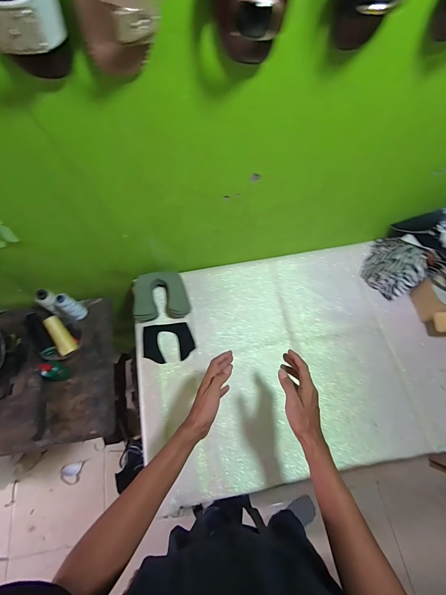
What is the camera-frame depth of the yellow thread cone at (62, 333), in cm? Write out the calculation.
Edges: (50, 315), (71, 353)
True span parallel to the image plane ≈ 11.8 cm
Apparent span = √((71 - 50)² + (353 - 315)²) = 43 px
Focal length ≈ 290 px
Distance = focal length × true span / apparent span = 290 × 11.8 / 43 = 79.6 cm
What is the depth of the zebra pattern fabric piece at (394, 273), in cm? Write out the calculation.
Edges: (361, 269), (427, 269)
True span parallel to the image plane ≈ 19.8 cm
Apparent span = 427 - 361 = 66 px
Distance = focal length × true span / apparent span = 290 × 19.8 / 66 = 87.0 cm
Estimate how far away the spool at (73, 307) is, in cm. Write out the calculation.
Edges: (55, 298), (87, 315)
True span parallel to the image plane ≈ 10.3 cm
Apparent span = √((87 - 55)² + (315 - 298)²) = 36 px
Distance = focal length × true span / apparent span = 290 × 10.3 / 36 = 83.0 cm
